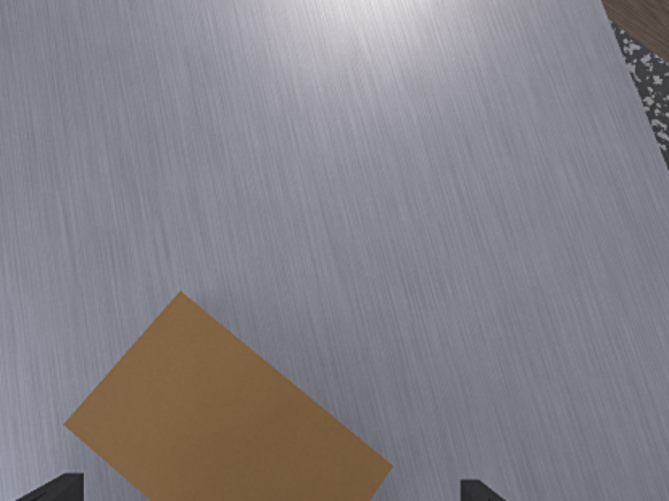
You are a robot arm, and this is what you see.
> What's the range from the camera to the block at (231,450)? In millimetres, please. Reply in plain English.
It's 170 mm away.
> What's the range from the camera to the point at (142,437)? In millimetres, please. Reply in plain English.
It's 167 mm away.
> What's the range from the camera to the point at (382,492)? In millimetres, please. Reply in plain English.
It's 196 mm away.
